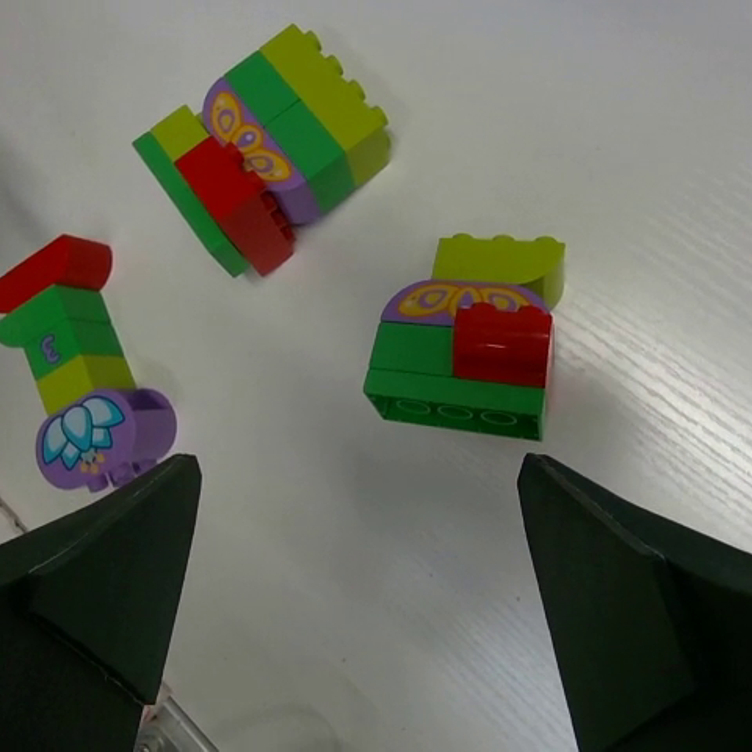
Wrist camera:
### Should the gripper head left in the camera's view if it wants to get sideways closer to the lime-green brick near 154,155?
yes

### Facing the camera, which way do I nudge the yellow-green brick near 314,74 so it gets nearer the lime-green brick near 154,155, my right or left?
right

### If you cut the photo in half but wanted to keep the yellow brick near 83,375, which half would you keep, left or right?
left

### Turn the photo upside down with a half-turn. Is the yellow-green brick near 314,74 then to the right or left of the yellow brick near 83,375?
left

